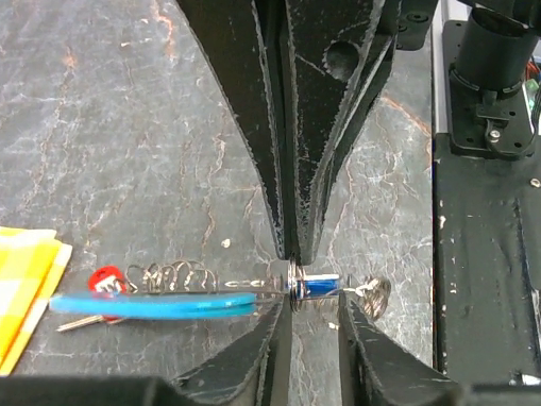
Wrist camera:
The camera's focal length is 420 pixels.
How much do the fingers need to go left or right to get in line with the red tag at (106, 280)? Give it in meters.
0.144 meters left
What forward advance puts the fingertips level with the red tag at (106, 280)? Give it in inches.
3.4 inches
